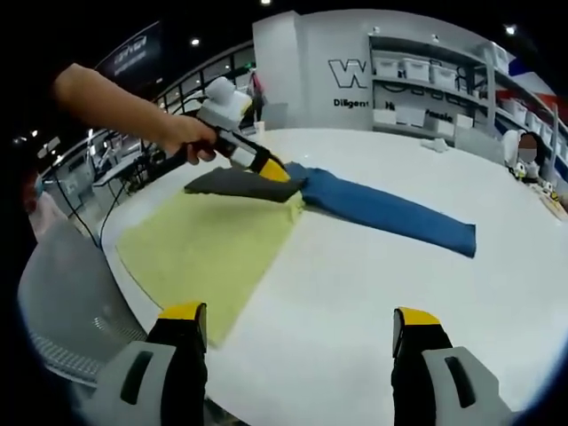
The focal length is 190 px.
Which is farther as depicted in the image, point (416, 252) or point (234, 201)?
point (234, 201)

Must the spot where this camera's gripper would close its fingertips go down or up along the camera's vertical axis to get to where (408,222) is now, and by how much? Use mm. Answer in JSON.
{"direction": "up", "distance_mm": 55}

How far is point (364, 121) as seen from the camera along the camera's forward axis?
223.6 cm

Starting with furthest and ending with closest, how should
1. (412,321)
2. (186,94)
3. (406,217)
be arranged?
(186,94)
(406,217)
(412,321)

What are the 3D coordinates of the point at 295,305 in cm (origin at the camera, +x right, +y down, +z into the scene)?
(0.1, 8.2, 17.2)

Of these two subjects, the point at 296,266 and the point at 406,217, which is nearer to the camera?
the point at 296,266

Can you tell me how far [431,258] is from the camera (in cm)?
19.1

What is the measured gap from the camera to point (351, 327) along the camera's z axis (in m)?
0.146

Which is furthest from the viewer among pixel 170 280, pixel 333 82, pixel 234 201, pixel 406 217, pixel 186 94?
pixel 186 94

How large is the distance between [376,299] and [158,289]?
0.267m

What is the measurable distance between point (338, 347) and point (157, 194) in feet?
2.041

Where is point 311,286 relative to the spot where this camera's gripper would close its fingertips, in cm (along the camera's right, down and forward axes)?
(0.7, 1.3, 6.2)

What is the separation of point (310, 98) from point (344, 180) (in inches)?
103.10

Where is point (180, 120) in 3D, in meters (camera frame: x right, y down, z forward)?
(-0.178, -0.159, 0.222)

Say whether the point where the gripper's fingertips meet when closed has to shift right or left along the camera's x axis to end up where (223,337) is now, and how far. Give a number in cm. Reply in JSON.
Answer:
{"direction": "left", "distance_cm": 7.9}

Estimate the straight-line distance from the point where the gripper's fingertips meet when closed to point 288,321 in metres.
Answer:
0.051

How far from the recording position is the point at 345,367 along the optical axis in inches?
4.50

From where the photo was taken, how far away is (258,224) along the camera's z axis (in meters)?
0.290

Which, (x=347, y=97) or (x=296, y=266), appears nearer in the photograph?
(x=296, y=266)

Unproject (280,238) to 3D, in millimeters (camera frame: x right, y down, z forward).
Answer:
(-20, 23, 257)

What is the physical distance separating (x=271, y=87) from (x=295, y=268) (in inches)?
112.43

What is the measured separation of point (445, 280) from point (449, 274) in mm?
14

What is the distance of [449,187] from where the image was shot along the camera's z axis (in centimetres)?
34.3

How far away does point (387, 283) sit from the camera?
17.7 centimetres

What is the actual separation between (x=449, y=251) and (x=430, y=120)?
2.514m

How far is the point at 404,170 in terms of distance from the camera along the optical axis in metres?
0.428

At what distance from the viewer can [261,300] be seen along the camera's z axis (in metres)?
0.180
